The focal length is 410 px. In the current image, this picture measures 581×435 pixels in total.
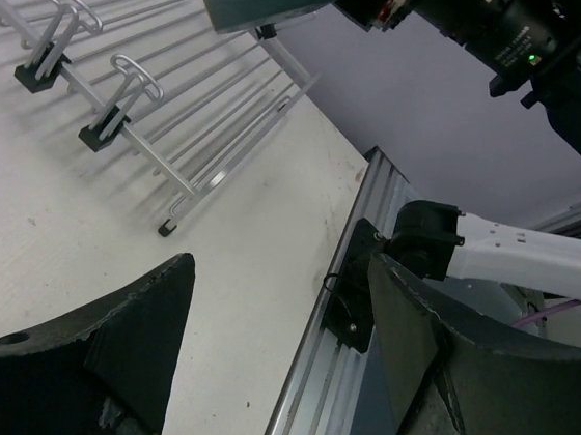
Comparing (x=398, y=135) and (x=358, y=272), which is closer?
(x=358, y=272)

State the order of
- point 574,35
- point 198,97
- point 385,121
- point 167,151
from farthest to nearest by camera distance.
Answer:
1. point 385,121
2. point 198,97
3. point 167,151
4. point 574,35

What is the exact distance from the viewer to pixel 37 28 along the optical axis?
396 mm

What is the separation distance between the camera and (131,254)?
0.360 meters

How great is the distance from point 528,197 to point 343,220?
0.365 m

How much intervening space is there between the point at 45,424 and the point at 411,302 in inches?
3.03

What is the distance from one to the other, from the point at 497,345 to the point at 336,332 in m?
0.418

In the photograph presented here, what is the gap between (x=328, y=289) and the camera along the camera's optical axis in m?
0.498

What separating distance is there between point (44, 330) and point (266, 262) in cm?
37.8

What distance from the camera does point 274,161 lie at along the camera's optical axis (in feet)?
1.800

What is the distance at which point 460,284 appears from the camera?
0.734 meters

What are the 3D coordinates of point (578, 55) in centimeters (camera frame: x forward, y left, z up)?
(27.5, -20.2, 11.4)

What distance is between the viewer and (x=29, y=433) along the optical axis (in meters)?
0.061

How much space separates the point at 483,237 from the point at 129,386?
0.415 metres

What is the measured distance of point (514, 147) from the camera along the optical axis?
2.167ft

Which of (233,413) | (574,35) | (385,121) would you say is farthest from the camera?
(385,121)

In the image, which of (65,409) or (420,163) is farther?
(420,163)

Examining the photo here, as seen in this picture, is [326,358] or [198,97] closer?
[326,358]

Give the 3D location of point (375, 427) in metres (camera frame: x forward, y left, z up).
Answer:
(0.449, -0.095, -0.236)

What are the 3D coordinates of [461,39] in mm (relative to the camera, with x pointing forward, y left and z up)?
(298, -128, 134)

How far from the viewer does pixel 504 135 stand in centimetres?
65.4

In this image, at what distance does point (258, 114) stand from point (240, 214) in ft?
0.567

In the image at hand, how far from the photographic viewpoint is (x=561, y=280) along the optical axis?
403 millimetres
